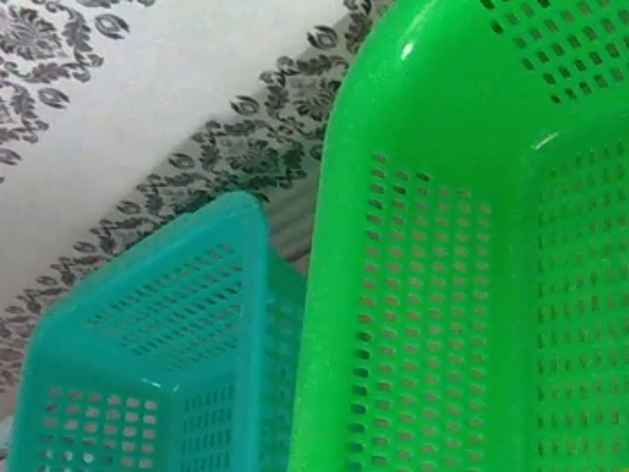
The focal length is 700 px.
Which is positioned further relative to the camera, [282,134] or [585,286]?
[282,134]

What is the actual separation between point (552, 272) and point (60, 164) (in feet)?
0.91

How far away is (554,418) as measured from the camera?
279 millimetres

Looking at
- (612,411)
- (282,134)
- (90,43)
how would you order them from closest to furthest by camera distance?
1. (612,411)
2. (90,43)
3. (282,134)

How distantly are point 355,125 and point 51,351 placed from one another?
28.9 centimetres

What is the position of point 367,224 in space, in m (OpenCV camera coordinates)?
(0.022, -0.004, 0.287)

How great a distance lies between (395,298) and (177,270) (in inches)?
5.88

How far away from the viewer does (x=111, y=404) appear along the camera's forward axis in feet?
1.58

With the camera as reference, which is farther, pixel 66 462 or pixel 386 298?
pixel 66 462

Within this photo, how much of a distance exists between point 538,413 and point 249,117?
0.698 ft

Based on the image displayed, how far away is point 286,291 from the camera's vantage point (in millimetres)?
312

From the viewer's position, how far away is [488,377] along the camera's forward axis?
0.959 ft

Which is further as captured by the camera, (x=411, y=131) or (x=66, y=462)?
(x=66, y=462)

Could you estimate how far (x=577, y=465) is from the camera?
10.39 inches

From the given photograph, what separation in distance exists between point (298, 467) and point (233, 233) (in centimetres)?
13.2

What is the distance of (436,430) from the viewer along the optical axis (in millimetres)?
274

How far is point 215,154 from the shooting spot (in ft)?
1.33

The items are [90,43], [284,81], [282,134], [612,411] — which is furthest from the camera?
[282,134]

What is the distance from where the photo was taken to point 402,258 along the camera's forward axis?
0.29 m

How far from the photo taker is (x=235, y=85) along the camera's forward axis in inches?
14.27

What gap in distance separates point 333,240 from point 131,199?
0.20 meters

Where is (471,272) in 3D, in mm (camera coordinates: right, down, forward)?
(70, 16, 306)

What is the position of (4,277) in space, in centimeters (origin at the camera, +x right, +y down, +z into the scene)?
(-22.5, 3.1, 50.9)
